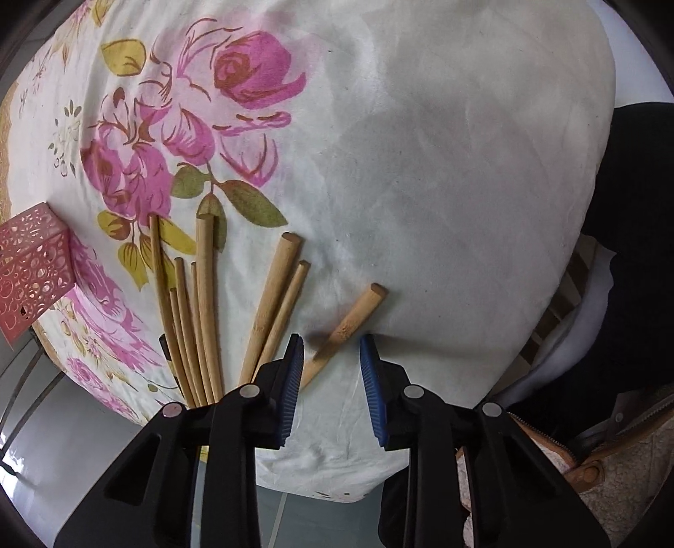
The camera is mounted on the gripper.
Q: Depth-wise, the spot at x=306, y=501 or the spot at x=340, y=225: which comes first?
A: The spot at x=340, y=225 is nearer the lens.
Q: How much farther into the scene does the spot at x=141, y=329 lie than the spot at x=506, y=116?
A: About 93 millimetres further away.
Q: What's the straight distance from the spot at x=349, y=141 over to the spot at x=506, y=116?
A: 59 millimetres or so.
Q: Depth check: is the spot at x=358, y=260 in front of the spot at x=349, y=141 from the camera's point of view? Yes or no?
A: No.
Q: Distance, the spot at x=368, y=350 to the spot at x=358, y=260?
A: roughly 39 millimetres
